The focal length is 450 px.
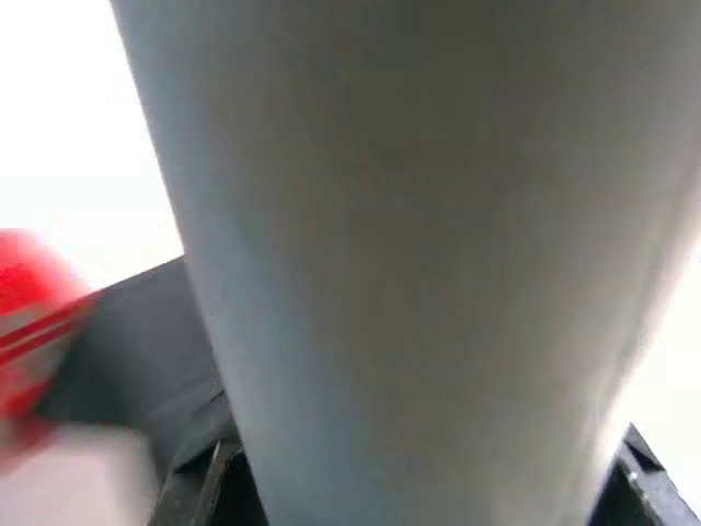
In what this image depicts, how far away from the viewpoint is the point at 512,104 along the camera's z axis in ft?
0.13

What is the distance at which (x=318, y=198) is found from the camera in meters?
0.04

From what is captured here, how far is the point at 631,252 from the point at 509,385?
0.062 feet

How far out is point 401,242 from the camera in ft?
0.14

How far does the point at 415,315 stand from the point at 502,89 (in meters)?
0.02

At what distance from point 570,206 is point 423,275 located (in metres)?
0.01

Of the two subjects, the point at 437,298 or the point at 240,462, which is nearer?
the point at 437,298

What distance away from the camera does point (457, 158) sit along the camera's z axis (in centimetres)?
4.0

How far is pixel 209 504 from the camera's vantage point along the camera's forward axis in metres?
0.06

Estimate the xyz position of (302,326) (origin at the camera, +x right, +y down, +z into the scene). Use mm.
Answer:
(-5, 7, 48)

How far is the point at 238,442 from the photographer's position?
2.58 inches

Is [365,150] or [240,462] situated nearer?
[365,150]

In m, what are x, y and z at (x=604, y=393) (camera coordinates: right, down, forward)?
(0.031, 0.017, 0.055)

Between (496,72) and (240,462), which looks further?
(240,462)

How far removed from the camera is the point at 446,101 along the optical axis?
1.53 inches

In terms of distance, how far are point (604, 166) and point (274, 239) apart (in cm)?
3.2

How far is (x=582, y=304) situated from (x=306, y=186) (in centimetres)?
3.1

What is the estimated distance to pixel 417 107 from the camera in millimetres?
39

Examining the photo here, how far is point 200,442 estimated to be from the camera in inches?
2.62

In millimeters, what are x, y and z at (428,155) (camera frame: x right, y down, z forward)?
(7, -9, 40)
